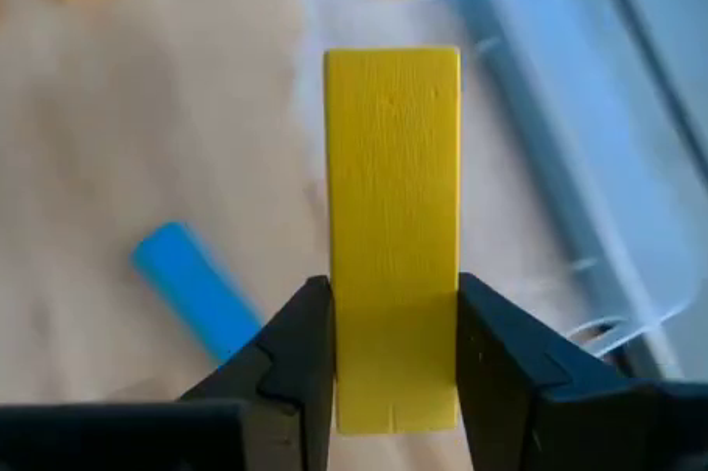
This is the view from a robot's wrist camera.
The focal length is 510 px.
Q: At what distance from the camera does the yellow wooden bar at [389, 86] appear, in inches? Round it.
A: About 3 in.
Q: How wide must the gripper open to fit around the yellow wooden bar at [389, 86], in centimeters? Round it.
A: About 2 cm.
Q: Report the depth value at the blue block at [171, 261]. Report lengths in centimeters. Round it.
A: About 24 cm.
